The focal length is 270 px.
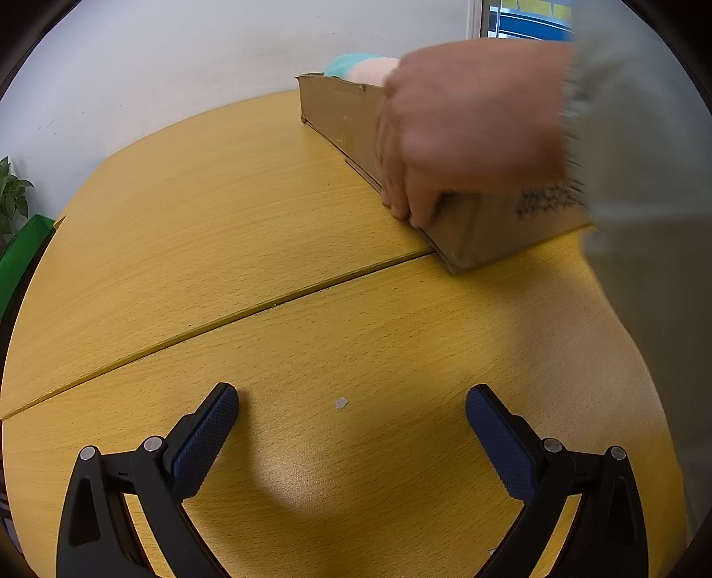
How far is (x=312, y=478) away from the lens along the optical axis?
3.50 inches

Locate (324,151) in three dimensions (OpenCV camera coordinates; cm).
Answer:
(-2.9, -16.0, 25.2)

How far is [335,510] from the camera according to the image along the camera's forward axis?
0.081 metres

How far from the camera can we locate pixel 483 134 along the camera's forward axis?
0.081 metres

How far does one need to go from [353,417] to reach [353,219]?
0.418 ft

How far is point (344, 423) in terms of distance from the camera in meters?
0.103

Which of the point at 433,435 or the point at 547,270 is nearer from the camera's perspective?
the point at 433,435

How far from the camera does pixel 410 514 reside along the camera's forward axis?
80mm

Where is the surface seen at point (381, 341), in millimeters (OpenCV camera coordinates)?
(13, 17, 125)

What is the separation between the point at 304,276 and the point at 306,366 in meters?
0.052

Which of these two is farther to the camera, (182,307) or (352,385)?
(182,307)

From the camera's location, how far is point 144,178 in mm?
252

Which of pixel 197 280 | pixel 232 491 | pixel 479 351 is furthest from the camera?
pixel 197 280

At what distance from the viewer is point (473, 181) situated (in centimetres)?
9.3

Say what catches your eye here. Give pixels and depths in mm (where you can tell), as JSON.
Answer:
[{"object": "long cardboard box", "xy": [343, 120]}, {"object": "grey sleeve", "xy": [645, 177]}, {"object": "green plant", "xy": [14, 194]}, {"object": "yellow wooden table", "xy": [223, 223], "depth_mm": 179}]

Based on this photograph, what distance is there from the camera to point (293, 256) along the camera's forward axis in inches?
6.16

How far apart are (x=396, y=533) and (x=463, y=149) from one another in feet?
0.491

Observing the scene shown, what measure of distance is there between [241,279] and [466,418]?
135 millimetres
